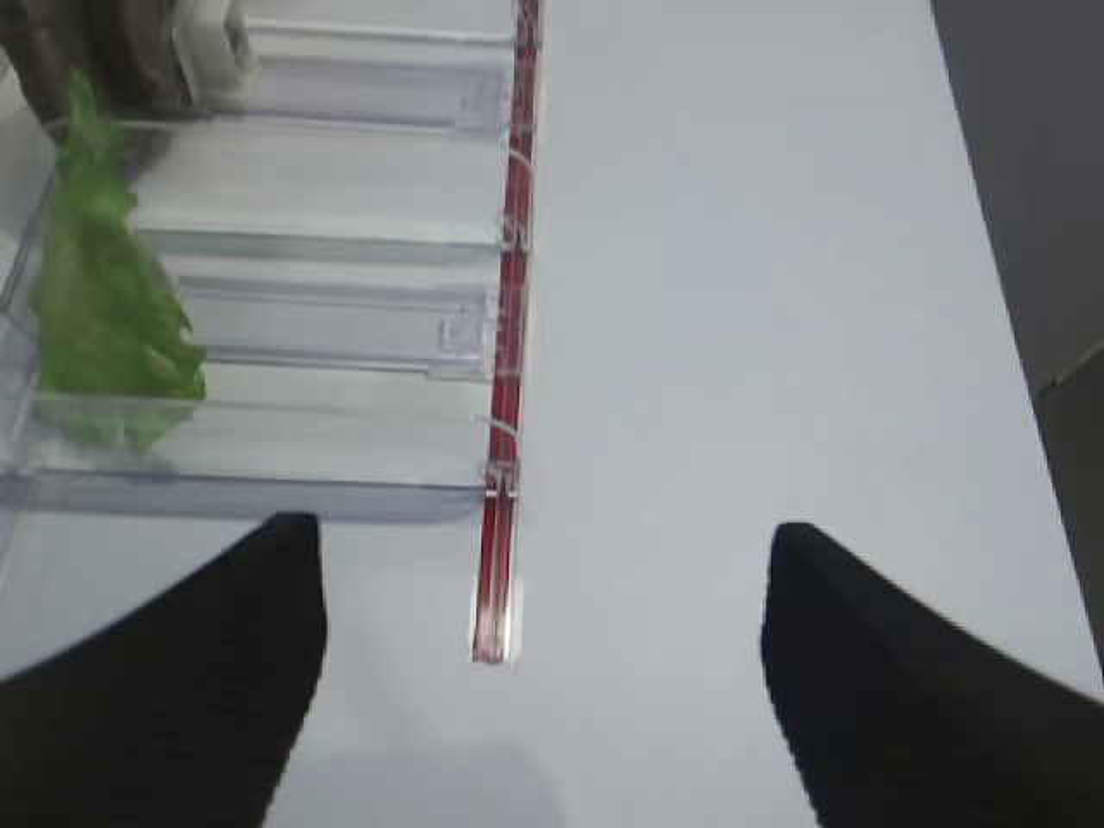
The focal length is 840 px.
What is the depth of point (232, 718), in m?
0.091
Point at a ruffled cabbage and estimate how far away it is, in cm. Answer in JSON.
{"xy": [104, 294], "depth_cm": 24.2}
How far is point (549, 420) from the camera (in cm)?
31.3
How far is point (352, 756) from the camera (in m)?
0.255
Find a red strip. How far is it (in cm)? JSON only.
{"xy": [506, 520], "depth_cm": 29.3}
